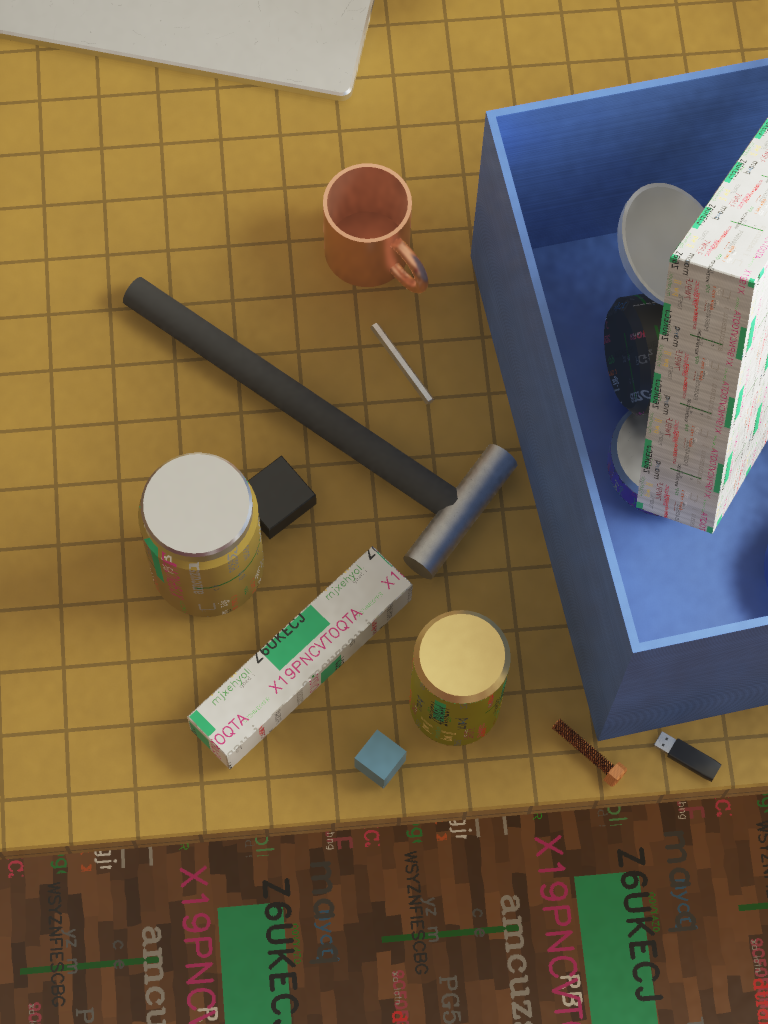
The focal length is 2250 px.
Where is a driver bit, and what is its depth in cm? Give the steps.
Position in the image: (402, 363)
Endpoints: (373, 324), (430, 402)
Size in the image = sqrt((430 - 373)**2 + (402 - 324)**2) = 97 px
Real size ~ 7.8 cm
Distance from the camera = focal length * real size / size in the image = 2250 * 7.8 / 97 = 180.9 cm
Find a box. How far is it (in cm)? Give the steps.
Position in the image: (300, 657)
Endpoints: (206, 745), (395, 568)
Size in the image = sqrt((395 - 206)**2 + (745 - 568)**2) = 259 px
Real size ~ 18.7 cm
Distance from the camera = focal length * real size / size in the image = 2250 * 18.7 / 259 = 162.5 cm
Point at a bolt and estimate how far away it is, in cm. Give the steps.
Position in the image: (591, 754)
Endpoints: (560, 719), (619, 778)
Size in the image = sqrt((619 - 560)**2 + (778 - 719)**2) = 83 px
Real size ~ 6.1 cm
Distance from the camera = focal length * real size / size in the image = 2250 * 6.1 / 83 = 165.4 cm
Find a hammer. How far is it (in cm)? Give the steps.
Position in the image: (339, 430)
Endpoints: (198, 315), (474, 522)
Size in the image = sqrt((474 - 198)**2 + (522 - 315)**2) = 345 px
Real size ~ 26.7 cm
Distance from the camera = focal length * real size / size in the image = 2250 * 26.7 / 345 = 174.1 cm
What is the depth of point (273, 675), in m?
1.604
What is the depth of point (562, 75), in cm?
182.1
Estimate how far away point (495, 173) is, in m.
1.570
